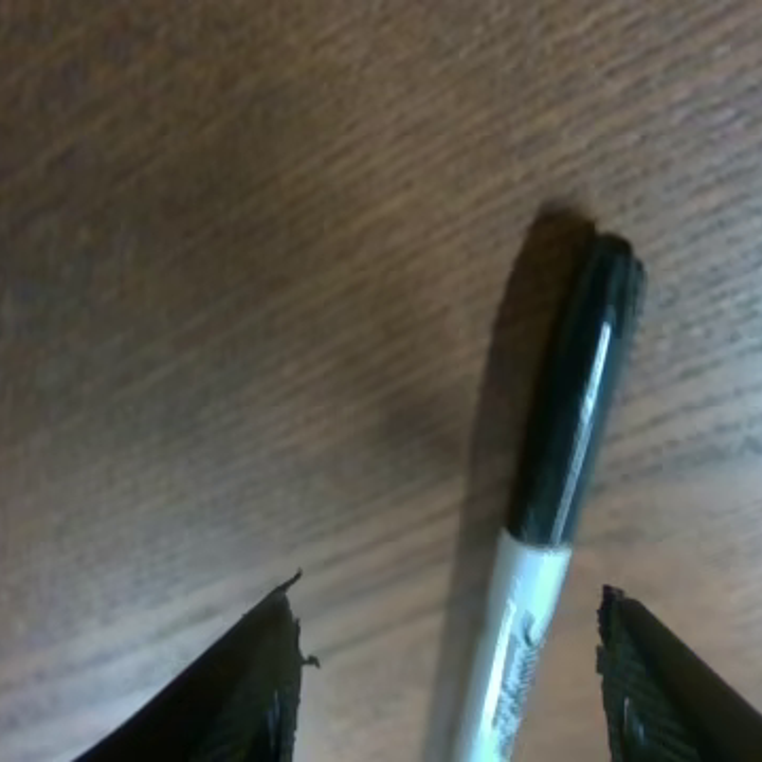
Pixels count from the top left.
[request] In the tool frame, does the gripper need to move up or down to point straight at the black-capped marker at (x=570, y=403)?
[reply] up
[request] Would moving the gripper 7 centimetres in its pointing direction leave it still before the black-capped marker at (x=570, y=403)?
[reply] no
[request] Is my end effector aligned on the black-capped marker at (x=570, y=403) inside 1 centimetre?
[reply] no
